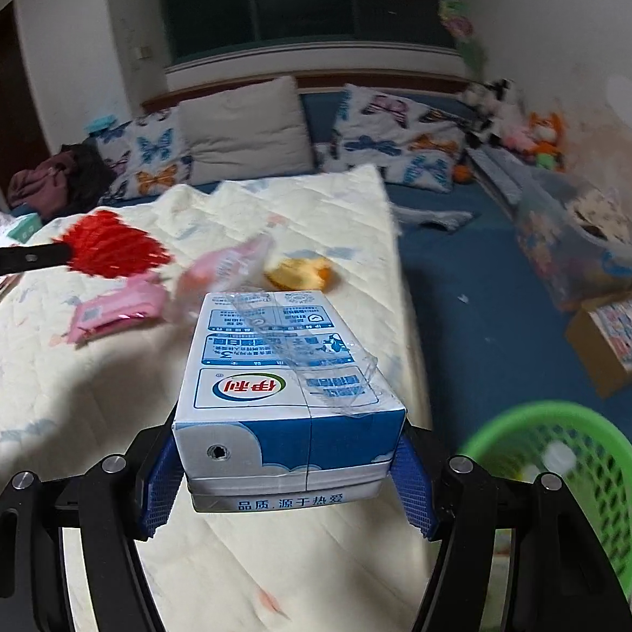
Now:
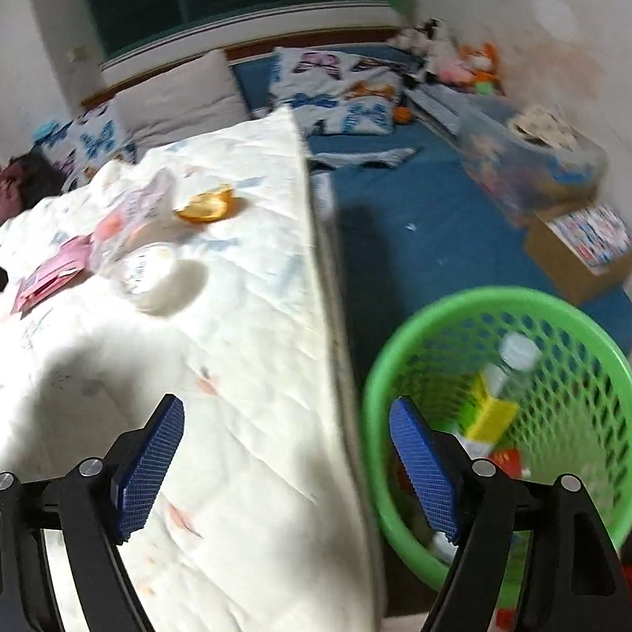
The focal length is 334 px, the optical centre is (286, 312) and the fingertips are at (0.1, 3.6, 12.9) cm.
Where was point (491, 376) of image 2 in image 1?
[530, 472]
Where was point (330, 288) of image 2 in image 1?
[421, 394]
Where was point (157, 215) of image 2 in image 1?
[250, 279]
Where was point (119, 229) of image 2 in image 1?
[207, 287]
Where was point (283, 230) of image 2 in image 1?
[379, 321]
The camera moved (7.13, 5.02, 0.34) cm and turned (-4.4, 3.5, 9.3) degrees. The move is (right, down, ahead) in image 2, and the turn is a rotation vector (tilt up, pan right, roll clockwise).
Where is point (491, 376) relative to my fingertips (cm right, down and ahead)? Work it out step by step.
In image 1: (530, 472)
Lens distortion: too large to triangulate
Depth by eye ≈ 28.5 cm
Right of the camera ≈ 20.4 cm
Down from the camera ≈ 6.4 cm
Offset = (right, down, depth) − fingertips = (20.4, 6.4, 28.5) − (0.1, 3.6, 12.9) = (20.3, 2.8, 15.6) cm
Would closing now pinch that exact spot? no
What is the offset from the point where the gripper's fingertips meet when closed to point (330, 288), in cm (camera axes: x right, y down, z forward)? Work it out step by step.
In image 1: (421, 394)
Lens distortion: too large to triangulate
Depth by eye ≈ 26.7 cm
Right of the camera = (x − centre x) × depth ÷ focal length = (330 − 286) × 26.7 ÷ 334 = 3.5 cm
Down from the camera = (y − centre y) × depth ÷ focal length = (288 − 312) × 26.7 ÷ 334 = -1.9 cm
Offset = (right, down, depth) − fingertips = (3.5, -1.9, 26.7) − (0.1, 3.6, 12.9) = (3.4, -5.5, 13.8) cm
Would closing now pinch that exact spot? no
